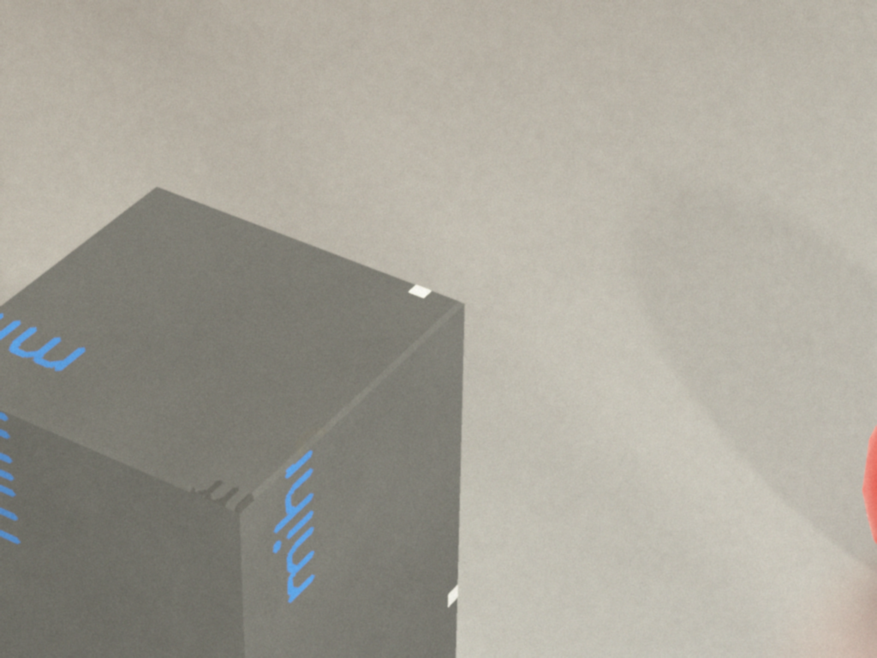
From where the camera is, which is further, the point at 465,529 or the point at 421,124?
the point at 421,124

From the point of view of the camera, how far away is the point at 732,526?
0.752m

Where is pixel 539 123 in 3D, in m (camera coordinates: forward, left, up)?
(0.915, -0.033, 0.067)

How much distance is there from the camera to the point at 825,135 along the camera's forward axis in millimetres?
911

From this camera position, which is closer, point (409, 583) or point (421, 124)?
point (409, 583)

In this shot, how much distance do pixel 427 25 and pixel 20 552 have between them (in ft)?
1.645

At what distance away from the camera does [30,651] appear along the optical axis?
19.84 inches

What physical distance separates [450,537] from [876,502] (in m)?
0.208

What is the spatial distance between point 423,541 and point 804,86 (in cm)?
45.3

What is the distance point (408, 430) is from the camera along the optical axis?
496 mm

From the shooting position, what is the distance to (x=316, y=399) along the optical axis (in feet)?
1.556

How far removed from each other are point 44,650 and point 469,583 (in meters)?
0.244

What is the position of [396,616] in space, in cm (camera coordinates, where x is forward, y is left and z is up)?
(51.8, 0.8, -5.3)

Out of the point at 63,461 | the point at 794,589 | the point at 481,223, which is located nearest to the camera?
the point at 63,461

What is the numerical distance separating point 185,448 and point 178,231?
0.064m

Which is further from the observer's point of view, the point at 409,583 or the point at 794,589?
the point at 794,589

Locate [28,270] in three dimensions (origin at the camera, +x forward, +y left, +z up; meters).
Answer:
(0.843, 0.124, 0.018)

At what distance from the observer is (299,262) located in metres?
0.507

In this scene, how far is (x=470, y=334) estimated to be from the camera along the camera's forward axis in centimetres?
82.0

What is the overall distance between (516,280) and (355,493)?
362mm

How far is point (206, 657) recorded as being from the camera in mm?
476

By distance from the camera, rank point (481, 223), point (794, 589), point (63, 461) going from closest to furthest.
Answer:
point (63, 461)
point (794, 589)
point (481, 223)

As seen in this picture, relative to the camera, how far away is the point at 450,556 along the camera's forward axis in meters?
0.531
